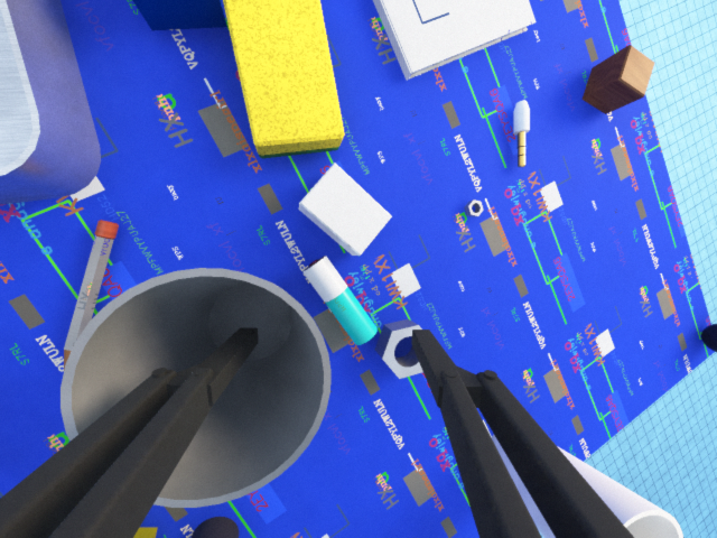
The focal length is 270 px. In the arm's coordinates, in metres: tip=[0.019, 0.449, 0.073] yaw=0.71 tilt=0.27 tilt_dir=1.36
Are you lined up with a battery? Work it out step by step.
Battery: at (341, 300)
Spot straight below the gripper: (322, 310)
Error right in the picture ~ 0.012 m
Error up in the picture ~ 0.011 m
Picture right, in the arm's axes = (cos(yaw), sin(yaw)) = (cos(0.71), sin(0.71)) = (0.758, 0.652)
Picture up, in the arm's axes = (-sin(yaw), cos(yaw)) = (-0.652, 0.758)
Move = error right * picture right + error up * picture up = 0.012 * (0.758, 0.652) + 0.011 * (-0.652, 0.758) = (0.002, 0.016) m
Goal = tip + move = (0.019, 0.449) + (0.002, 0.016) = (0.021, 0.465) m
Distance to move = sqrt(0.002**2 + 0.016**2) = 0.016 m
Lined up (within 0.02 m)? 0.016 < 0.02, so yes
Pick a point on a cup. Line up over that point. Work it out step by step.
Cup: at (183, 336)
Spot straight below the gripper: (322, 310)
Error right in the picture ~ -0.085 m
Error up in the picture ~ -0.005 m
Picture right, in the arm's axes = (cos(yaw), sin(yaw)) = (cos(0.71), sin(0.71)) = (0.758, 0.652)
Picture up, in the arm's axes = (-sin(yaw), cos(yaw)) = (-0.652, 0.758)
Move = error right * picture right + error up * picture up = -0.085 * (0.758, 0.652) + (-0.005) * (-0.652, 0.758) = (-0.061, -0.059) m
Goal = tip + move = (0.019, 0.449) + (-0.061, -0.059) = (-0.042, 0.390) m
Distance to move = sqrt((-0.061)**2 + (-0.059)**2) = 0.085 m
Lined up before the move (within 0.02 m)? 0.085 >= 0.02, so no
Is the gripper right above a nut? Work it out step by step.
Nut: at (389, 343)
Spot straight below the gripper: (322, 310)
Error right in the picture ~ 0.049 m
Error up in the picture ~ -0.023 m
Picture right, in the arm's axes = (cos(yaw), sin(yaw)) = (cos(0.71), sin(0.71)) = (0.758, 0.652)
Picture up, in the arm's axes = (-sin(yaw), cos(yaw)) = (-0.652, 0.758)
Move = error right * picture right + error up * picture up = 0.049 * (0.758, 0.652) + (-0.023) * (-0.652, 0.758) = (0.052, 0.015) m
Goal = tip + move = (0.019, 0.449) + (0.052, 0.015) = (0.071, 0.464) m
Distance to move = sqrt(0.052**2 + 0.015**2) = 0.054 m
Lined up (within 0.02 m)? 0.054 >= 0.02, so no
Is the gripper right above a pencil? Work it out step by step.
Pencil: at (91, 283)
Spot straight below the gripper: (322, 310)
Error right in the picture ~ -0.146 m
Error up in the picture ~ 0.024 m
Picture right, in the arm's axes = (cos(yaw), sin(yaw)) = (cos(0.71), sin(0.71)) = (0.758, 0.652)
Picture up, in the arm's axes = (-sin(yaw), cos(yaw)) = (-0.652, 0.758)
Move = error right * picture right + error up * picture up = -0.146 * (0.758, 0.652) + 0.024 * (-0.652, 0.758) = (-0.126, -0.077) m
Goal = tip + move = (0.019, 0.449) + (-0.126, -0.077) = (-0.107, 0.372) m
Distance to move = sqrt((-0.126)**2 + (-0.077)**2) = 0.148 m
Lined up (within 0.02 m)? 0.148 >= 0.02, so no
